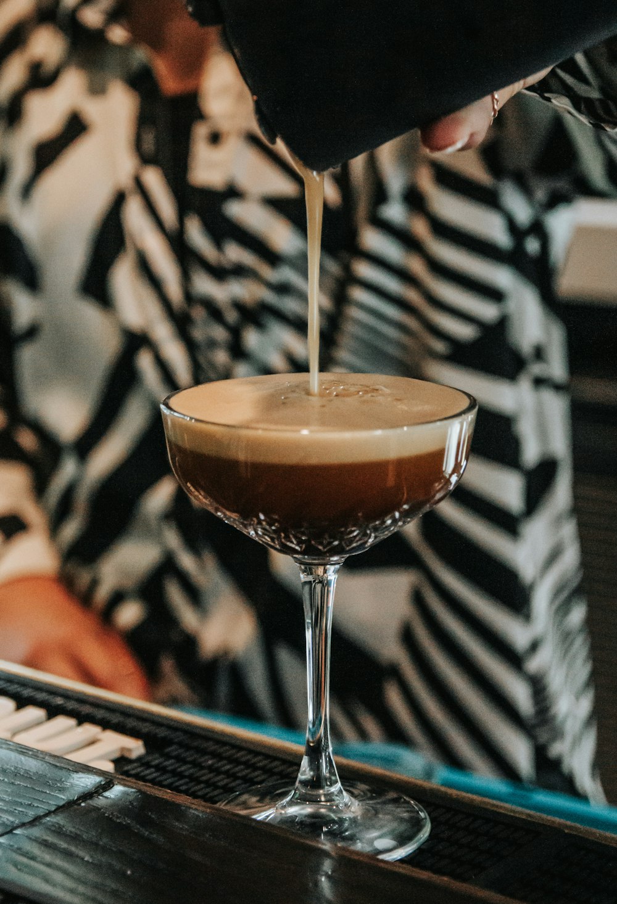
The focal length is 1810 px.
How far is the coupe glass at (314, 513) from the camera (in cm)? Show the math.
Endpoints: (326, 372), (277, 825)
Physical size ≈ 15.7 cm
Size in the image = √((326 - 277)² + (825 - 372)²) = 456 px
Distance from the camera = focal length · physical size / size in the image = 1810 · 15.7 / 456 = 62.3 cm
